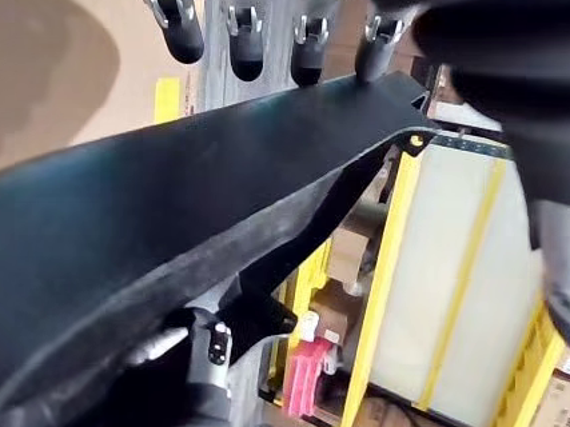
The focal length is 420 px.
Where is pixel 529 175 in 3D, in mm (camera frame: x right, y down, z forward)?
(45, -7, 77)

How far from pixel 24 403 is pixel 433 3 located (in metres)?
0.228

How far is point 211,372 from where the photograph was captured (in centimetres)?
21.5

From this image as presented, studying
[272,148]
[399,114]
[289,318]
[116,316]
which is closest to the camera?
[272,148]

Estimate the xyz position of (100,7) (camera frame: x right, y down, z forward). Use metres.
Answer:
(-0.139, -0.156, 0.307)

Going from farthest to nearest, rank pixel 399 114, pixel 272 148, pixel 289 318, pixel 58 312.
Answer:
pixel 289 318, pixel 399 114, pixel 272 148, pixel 58 312

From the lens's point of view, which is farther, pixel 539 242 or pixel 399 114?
pixel 399 114

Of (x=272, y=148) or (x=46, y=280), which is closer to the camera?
(x=46, y=280)

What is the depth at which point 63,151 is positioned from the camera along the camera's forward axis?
0.302ft

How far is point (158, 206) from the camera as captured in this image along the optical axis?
9.5cm

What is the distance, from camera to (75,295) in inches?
3.35

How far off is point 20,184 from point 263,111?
0.073 metres

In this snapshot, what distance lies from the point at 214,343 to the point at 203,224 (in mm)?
140

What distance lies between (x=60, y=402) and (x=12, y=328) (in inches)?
6.16

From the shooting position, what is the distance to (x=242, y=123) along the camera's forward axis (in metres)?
0.124

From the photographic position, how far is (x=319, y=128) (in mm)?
138

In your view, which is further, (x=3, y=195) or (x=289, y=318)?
(x=289, y=318)

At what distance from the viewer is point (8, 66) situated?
0.256 m

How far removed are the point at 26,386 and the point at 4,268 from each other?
0.137m

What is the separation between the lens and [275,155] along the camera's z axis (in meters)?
0.122

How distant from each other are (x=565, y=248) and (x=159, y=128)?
9.7cm

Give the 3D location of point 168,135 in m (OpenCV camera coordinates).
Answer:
(-0.031, -0.021, 0.109)

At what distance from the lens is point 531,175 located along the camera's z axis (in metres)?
0.076
